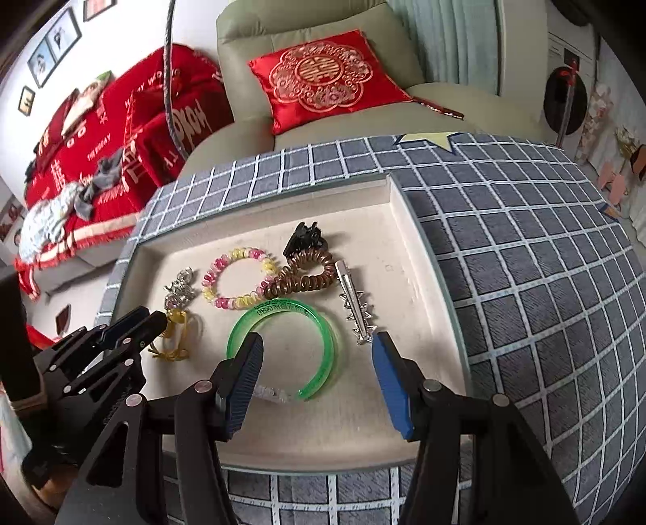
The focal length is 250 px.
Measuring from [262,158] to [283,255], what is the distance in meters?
0.198

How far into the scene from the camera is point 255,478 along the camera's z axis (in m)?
0.124

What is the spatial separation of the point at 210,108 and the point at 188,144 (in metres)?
0.309

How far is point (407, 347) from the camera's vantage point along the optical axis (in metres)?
0.152

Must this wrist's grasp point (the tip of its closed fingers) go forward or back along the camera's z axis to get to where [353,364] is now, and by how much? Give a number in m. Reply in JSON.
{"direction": "forward", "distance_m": 0.025}

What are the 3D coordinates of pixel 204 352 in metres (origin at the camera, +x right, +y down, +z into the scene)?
(-0.090, 0.062, 0.181)

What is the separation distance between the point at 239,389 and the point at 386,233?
0.565ft

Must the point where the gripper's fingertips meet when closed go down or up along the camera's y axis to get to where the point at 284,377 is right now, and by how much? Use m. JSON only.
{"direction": "down", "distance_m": 0.033}

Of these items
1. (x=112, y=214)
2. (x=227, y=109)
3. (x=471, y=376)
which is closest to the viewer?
(x=471, y=376)

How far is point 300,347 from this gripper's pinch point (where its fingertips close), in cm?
4.2

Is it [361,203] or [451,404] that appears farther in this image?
[361,203]

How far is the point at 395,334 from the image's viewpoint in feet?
0.522

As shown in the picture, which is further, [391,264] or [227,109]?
[227,109]

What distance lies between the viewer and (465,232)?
190 millimetres

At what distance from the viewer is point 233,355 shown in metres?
0.169

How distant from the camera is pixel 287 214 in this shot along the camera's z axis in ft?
0.753

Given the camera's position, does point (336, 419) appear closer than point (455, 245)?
Yes

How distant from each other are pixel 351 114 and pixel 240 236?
1.731 feet

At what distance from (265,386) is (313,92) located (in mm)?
719

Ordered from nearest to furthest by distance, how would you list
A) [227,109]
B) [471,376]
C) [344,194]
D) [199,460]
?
[199,460], [471,376], [344,194], [227,109]

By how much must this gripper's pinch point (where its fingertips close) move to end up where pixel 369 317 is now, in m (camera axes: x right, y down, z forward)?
(0.036, -0.008, 0.039)

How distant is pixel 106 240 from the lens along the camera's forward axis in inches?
32.92

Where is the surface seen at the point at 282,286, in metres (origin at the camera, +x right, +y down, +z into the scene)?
(-0.025, 0.008, 0.184)

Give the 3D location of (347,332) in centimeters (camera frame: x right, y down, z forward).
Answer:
(2.2, 3.9, 16.7)

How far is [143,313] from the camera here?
181 mm

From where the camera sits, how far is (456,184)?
22.4cm
